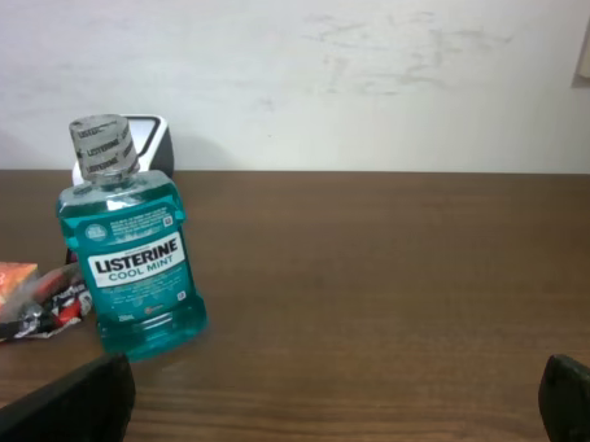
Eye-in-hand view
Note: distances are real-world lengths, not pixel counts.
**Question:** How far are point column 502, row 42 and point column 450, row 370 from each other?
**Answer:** 451 millimeters

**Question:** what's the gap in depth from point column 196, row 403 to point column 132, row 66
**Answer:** 301 millimeters

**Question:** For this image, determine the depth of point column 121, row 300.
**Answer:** 293 millimeters

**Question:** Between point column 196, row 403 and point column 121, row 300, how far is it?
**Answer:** 86 millimeters

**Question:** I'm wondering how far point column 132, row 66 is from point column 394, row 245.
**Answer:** 426 millimeters

